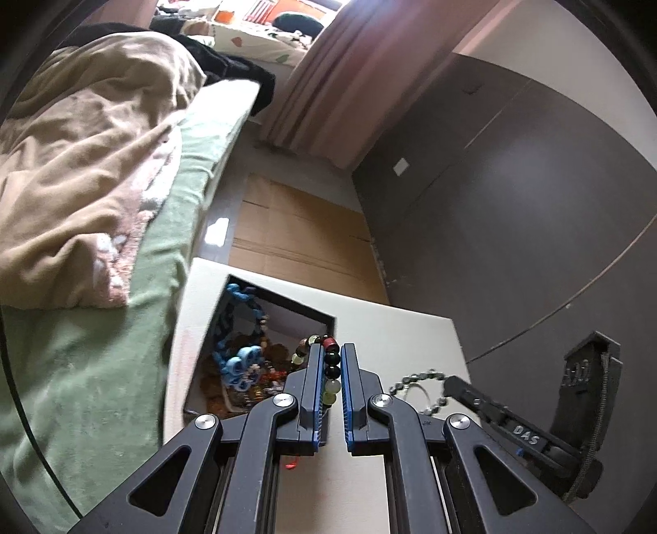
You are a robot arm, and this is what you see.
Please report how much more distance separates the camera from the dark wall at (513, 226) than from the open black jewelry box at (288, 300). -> 16.9 inches
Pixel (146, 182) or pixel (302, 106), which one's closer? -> Pixel (146, 182)
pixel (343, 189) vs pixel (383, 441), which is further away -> Pixel (343, 189)
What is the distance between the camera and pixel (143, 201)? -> 8.9 inches
